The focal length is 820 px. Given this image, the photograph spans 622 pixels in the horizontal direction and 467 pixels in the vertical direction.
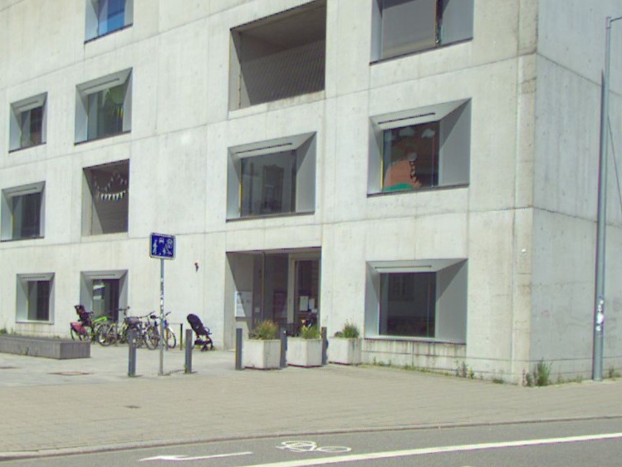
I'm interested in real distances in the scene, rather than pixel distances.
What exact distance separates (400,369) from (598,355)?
205 inches

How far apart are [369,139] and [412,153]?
3.70 feet

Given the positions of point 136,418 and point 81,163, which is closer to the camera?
point 136,418

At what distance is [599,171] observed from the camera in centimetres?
2256

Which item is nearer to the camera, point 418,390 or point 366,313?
point 418,390

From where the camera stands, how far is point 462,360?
66.7 feet

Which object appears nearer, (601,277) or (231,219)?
(601,277)

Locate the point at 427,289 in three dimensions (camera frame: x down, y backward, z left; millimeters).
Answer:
(1671, -26548, -3410)

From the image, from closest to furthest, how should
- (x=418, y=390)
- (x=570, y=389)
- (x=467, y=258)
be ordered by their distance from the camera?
(x=418, y=390) < (x=570, y=389) < (x=467, y=258)

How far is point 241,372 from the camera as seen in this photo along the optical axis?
55.9 ft

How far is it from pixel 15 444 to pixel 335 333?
13.3 metres

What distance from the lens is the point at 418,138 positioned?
26.6 meters

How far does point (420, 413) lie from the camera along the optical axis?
44.2ft

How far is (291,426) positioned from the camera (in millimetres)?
11158

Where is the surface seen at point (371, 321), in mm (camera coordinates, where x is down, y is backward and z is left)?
(2212, -22112, -1499)

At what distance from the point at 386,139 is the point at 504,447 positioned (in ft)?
53.4

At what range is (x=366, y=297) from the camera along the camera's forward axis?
22008 millimetres

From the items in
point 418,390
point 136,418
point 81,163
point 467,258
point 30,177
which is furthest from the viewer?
point 30,177

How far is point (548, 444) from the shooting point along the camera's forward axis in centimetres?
1074

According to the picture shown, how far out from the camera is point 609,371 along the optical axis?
2276 cm

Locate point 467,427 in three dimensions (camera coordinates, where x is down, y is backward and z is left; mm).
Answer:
(2687, -12451, -2180)

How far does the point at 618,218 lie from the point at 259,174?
9.96 meters

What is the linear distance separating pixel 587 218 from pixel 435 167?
5343 millimetres
